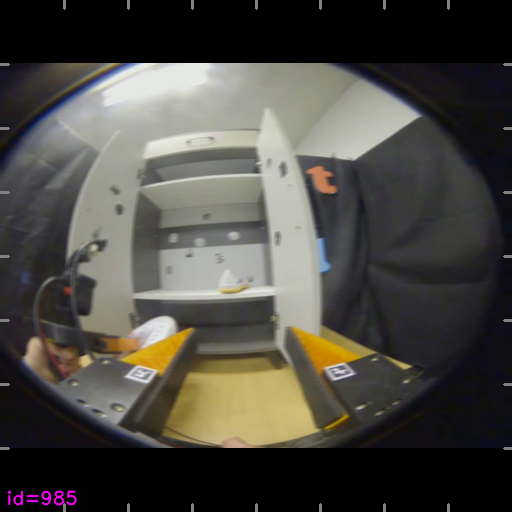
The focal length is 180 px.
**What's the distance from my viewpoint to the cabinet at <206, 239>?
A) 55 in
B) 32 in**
B

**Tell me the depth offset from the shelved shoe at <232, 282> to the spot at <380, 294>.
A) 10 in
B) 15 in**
B

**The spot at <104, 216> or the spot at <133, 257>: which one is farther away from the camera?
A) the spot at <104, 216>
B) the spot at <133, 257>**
B

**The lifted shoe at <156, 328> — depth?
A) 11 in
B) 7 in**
A

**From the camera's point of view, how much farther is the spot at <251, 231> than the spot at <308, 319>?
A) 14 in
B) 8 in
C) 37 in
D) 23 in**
D

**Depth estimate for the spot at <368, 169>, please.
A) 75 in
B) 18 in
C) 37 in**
C

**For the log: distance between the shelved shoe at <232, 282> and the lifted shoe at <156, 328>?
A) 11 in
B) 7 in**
A

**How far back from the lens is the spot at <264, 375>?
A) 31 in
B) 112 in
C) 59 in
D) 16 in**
D

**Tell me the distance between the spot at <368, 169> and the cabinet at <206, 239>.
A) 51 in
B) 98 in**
A

